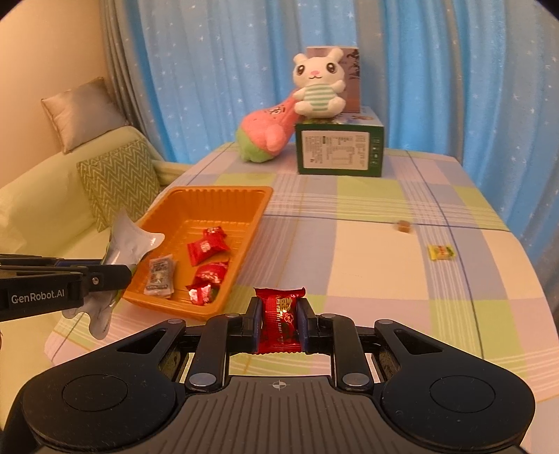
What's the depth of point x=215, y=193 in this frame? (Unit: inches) 18.8 inches
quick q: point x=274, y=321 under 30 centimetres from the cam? yes
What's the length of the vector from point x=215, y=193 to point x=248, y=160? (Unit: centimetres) 27.4 centimetres
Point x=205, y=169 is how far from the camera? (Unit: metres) 0.712 metres
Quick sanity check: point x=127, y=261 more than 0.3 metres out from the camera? no
